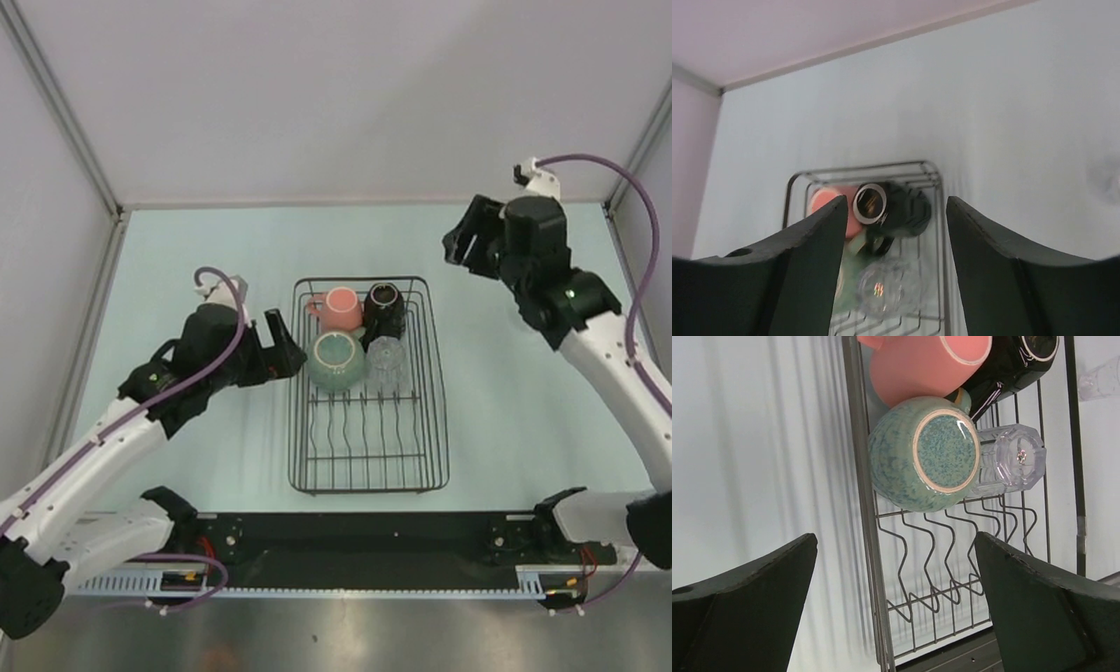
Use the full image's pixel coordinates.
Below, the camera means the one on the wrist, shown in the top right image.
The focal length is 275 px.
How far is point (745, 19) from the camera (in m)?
0.551
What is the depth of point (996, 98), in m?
0.442
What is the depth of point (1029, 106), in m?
0.417
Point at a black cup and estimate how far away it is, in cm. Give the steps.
Position in the image: (885, 204)
Endpoints: (888, 236), (895, 183)
Span in pixels = √((895 - 888)² + (236 - 183)²) = 53 px
True span ≈ 6.9 cm
Distance from the camera = focal length · true span / span in pixels = 275 · 6.9 / 53 = 35.8 cm
